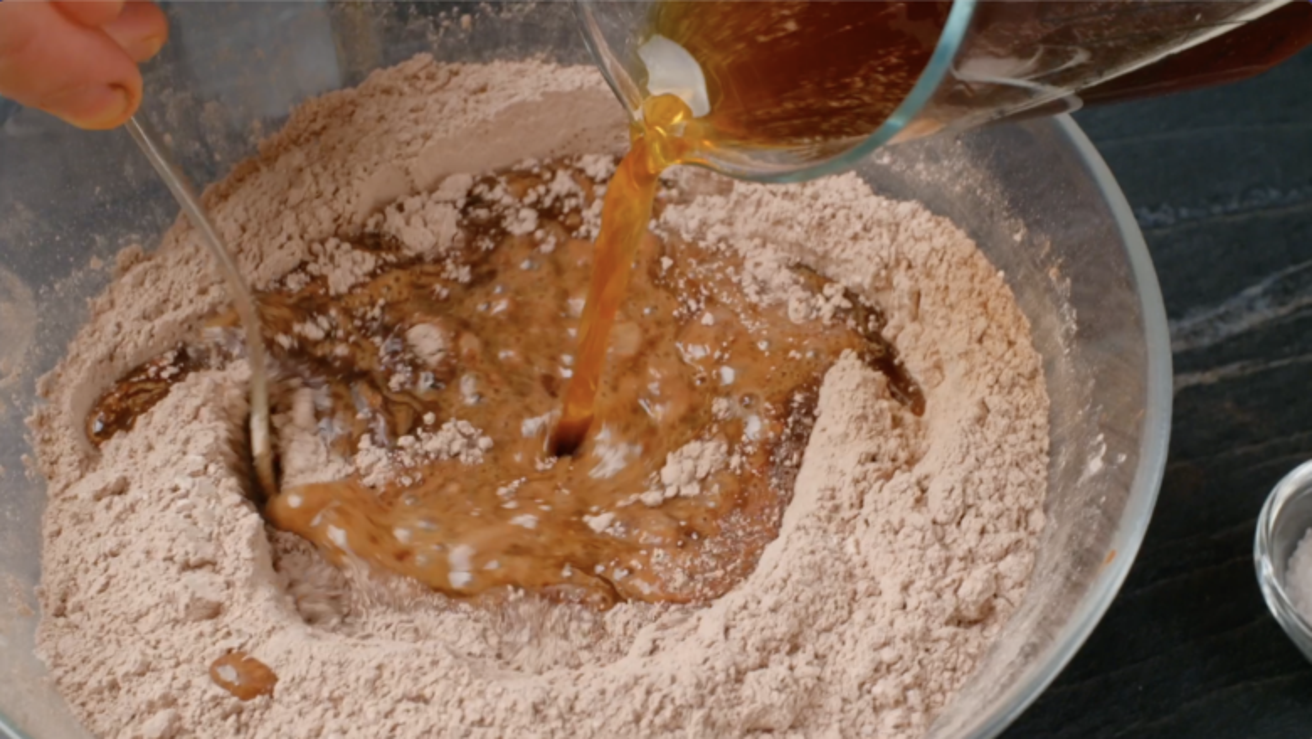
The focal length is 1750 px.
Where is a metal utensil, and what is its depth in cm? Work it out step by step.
Position in the image: (234, 292)
Opposite edges: (137, 116), (275, 490)
Span in pixels = √((275 − 137)² + (490 − 116)²) = 399 px
Actual span ≈ 8.7 cm
Depth = focal length × actual span ÷ span in pixels = 1750 × 8.7 ÷ 399 = 38.2 cm
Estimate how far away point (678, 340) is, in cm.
41.8
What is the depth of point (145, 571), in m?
0.355
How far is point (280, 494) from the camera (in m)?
0.383
